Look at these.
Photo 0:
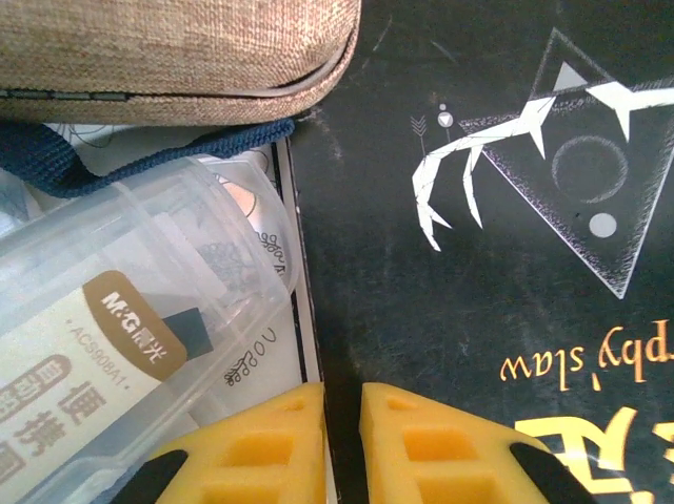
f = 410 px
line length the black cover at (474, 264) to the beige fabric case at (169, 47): 3.0 inches
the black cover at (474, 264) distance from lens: 3.7 inches
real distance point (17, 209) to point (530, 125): 4.6 inches
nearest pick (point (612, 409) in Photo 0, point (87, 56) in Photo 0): point (87, 56) in Photo 0
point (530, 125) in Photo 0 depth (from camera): 3.9 inches
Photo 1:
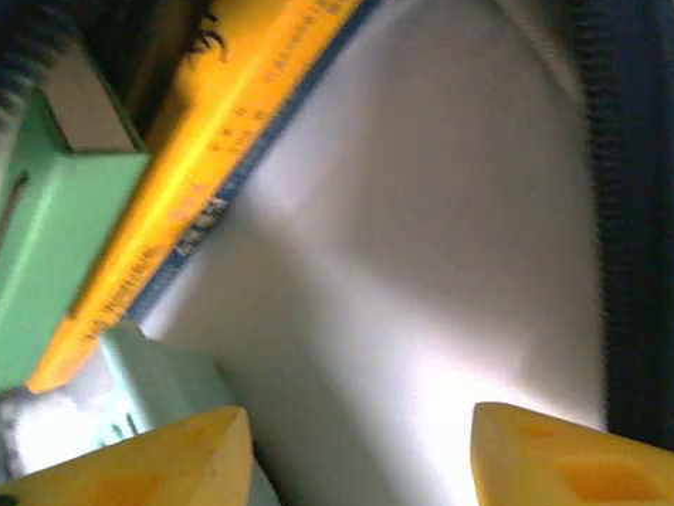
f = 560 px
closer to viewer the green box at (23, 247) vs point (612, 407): point (612, 407)
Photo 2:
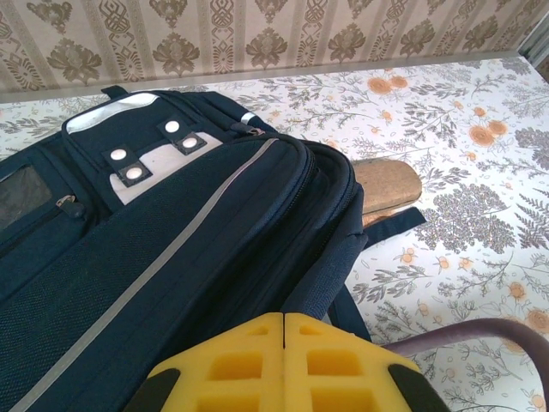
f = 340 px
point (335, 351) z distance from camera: 2.8 inches
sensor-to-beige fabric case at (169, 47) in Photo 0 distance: 2.8 inches
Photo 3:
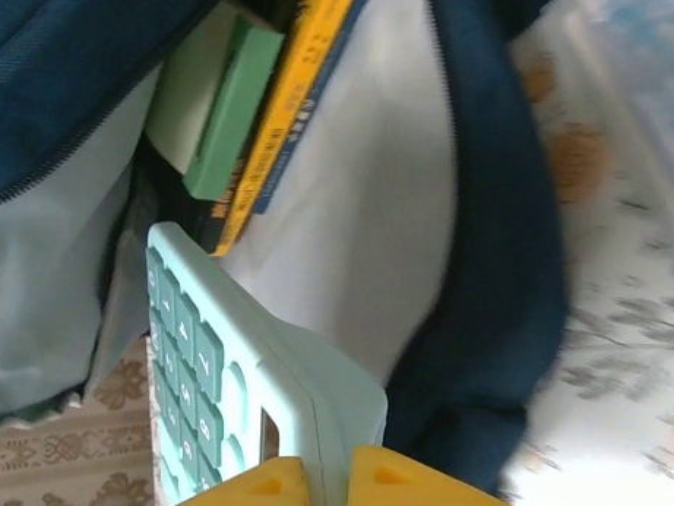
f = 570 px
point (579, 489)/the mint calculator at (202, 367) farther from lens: point (579, 489)
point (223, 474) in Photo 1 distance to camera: 3.1 inches
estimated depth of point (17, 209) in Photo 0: 3.4 inches
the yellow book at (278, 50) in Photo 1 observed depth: 4.3 inches
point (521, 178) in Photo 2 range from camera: 19.5 inches
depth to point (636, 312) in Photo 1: 3.5 inches
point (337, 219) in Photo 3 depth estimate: 11.5 inches
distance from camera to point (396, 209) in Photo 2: 17.2 inches
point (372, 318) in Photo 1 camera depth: 5.3 inches
